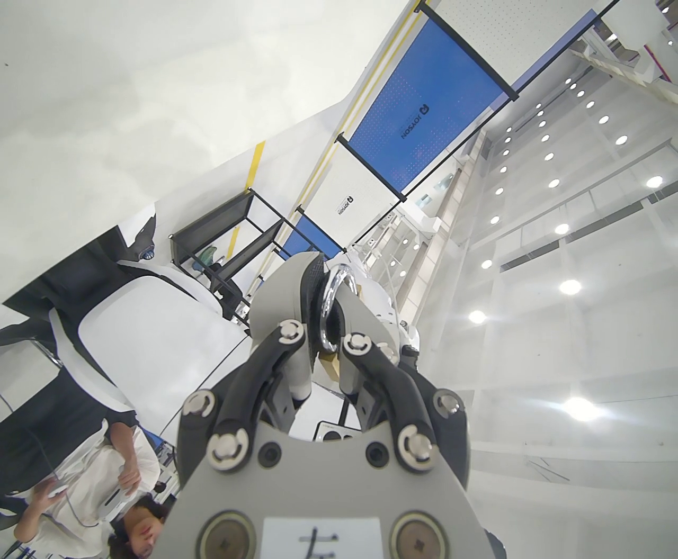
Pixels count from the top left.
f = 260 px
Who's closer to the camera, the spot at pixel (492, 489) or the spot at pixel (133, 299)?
spot at pixel (133, 299)

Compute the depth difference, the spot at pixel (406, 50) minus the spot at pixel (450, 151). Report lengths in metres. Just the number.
-0.39

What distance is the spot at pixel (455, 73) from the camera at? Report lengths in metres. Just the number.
2.17

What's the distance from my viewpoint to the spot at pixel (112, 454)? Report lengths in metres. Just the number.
1.04

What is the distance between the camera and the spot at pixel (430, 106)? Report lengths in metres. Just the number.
2.43

